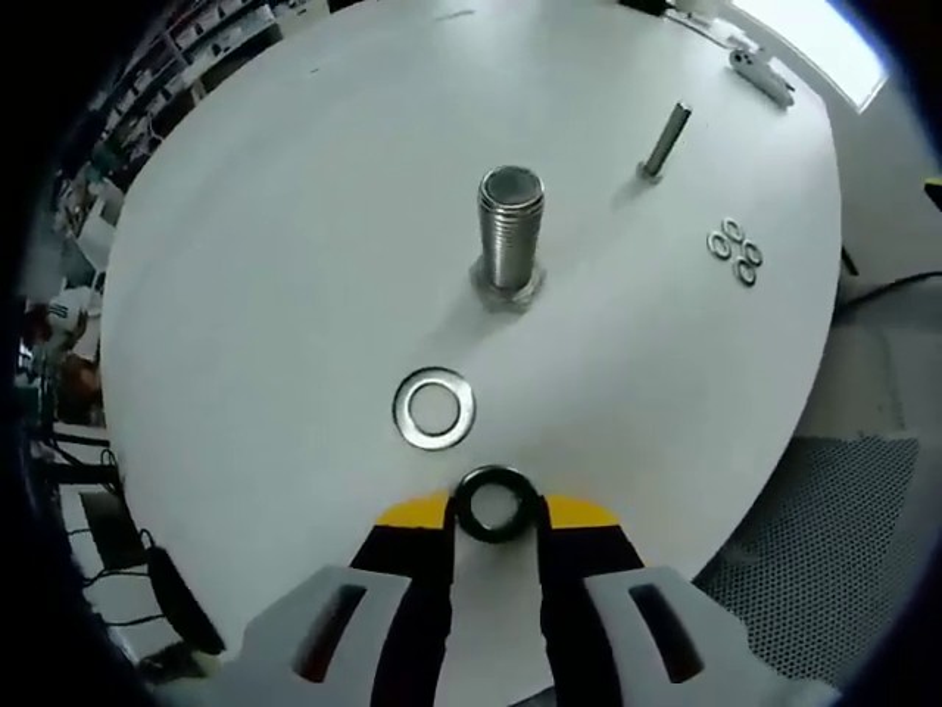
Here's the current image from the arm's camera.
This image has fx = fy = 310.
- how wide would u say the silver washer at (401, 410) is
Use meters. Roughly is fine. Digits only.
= 0.04
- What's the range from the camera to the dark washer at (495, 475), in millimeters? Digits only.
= 124
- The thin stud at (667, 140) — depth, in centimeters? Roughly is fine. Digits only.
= 12
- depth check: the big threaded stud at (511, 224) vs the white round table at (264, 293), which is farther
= white round table
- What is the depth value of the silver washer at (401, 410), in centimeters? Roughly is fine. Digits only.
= 13
